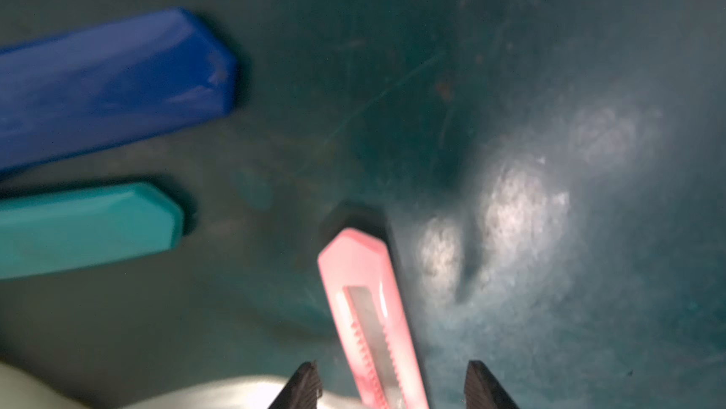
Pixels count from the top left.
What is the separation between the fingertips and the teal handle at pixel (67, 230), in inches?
4.9 inches

